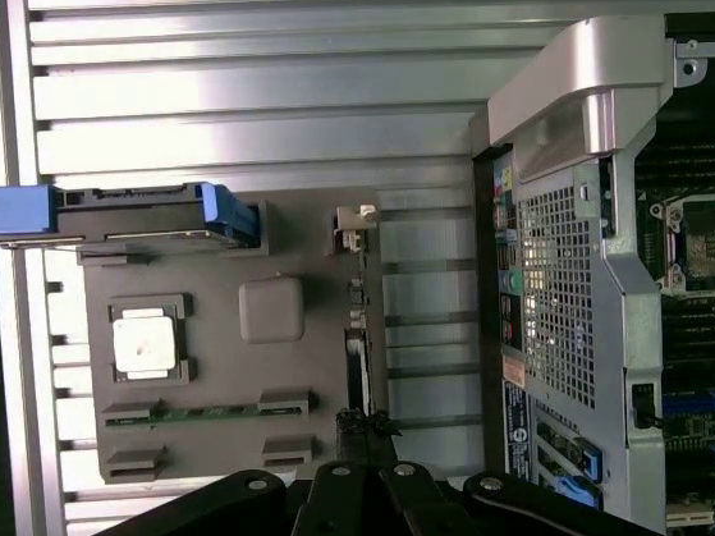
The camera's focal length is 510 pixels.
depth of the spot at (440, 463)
The camera is 386 mm from the spot at (440, 463).

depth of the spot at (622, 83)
The camera is 219 mm from the spot at (622, 83).

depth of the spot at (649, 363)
The camera is 220 mm from the spot at (649, 363).

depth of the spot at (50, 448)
The camera is 368 mm from the spot at (50, 448).

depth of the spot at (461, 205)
The camera is 385 mm from the spot at (461, 205).

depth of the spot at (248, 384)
The camera is 369 mm from the spot at (248, 384).

